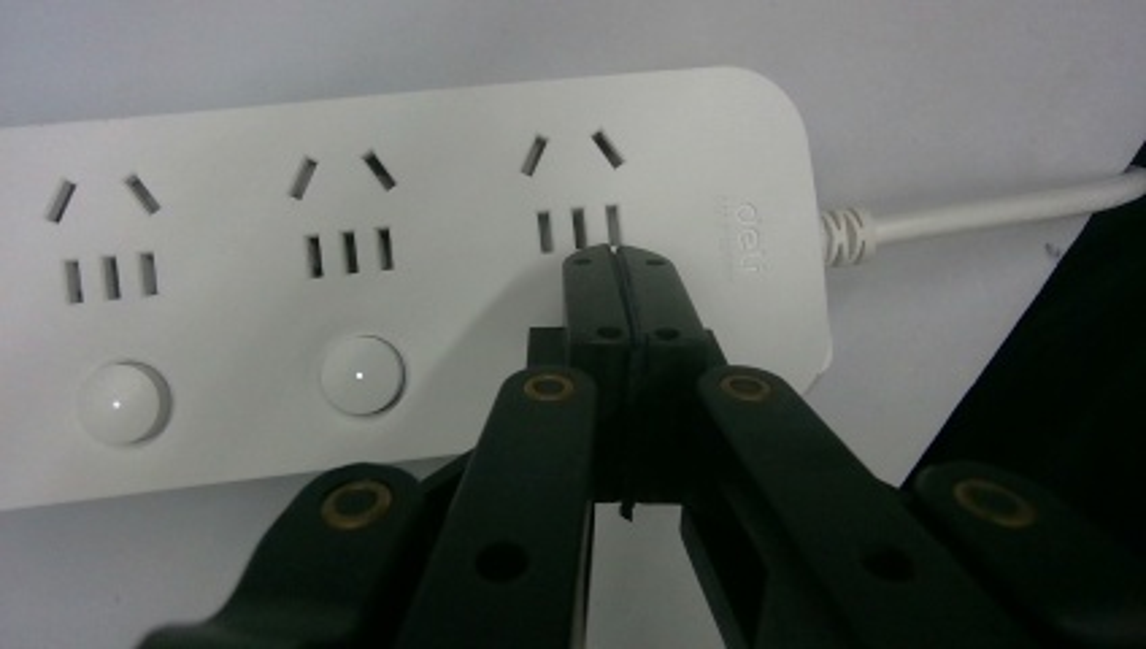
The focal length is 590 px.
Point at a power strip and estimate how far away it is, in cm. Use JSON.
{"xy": [279, 263], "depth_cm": 10.7}
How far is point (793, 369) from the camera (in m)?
0.11
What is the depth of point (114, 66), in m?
0.14
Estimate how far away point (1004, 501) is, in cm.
5.7
